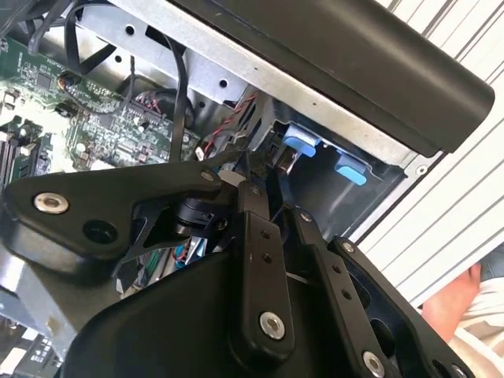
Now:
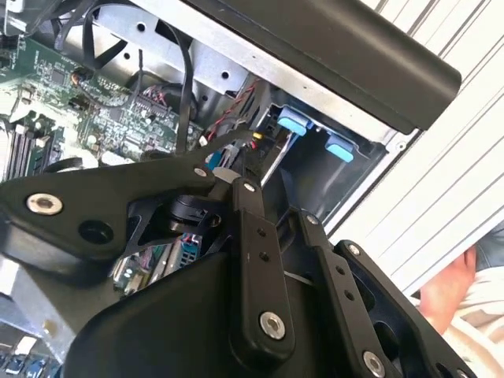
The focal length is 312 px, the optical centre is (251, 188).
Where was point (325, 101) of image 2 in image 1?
[336, 118]
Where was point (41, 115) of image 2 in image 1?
[26, 121]
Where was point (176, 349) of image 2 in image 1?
on the gripper
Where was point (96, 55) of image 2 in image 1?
[82, 59]
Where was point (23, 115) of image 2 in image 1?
[7, 121]
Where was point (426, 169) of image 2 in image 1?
[435, 181]
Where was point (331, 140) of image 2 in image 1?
[341, 161]
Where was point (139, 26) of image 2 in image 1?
[128, 29]
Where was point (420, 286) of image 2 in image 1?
[425, 299]
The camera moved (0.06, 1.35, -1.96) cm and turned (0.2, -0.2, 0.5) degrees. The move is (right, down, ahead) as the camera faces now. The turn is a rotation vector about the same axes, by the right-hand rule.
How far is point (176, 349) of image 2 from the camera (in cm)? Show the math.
Same point in image 1: it moves with the camera, so can't triangulate
Depth ≈ 5.8 cm
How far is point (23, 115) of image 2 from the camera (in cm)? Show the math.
Same point in image 1: (7, 121)
Lens distortion: small
With the camera's turn undone = (7, 121) rotated by (-0.2, 0.2, -0.5) degrees = (8, 124)
Disparity in x = 8 − 23 = -15 px
Pixels from centre = 8 − 251 = -243 px
Depth = (focal length × move right − pixels from centre × move ahead) ÷ disparity = (312 × 0.06 − (-243) × (-1.96)) ÷ (-15) = (18.72 − 476.28) ÷ (-15) = -457.56 ÷ (-15) = 30.5 cm
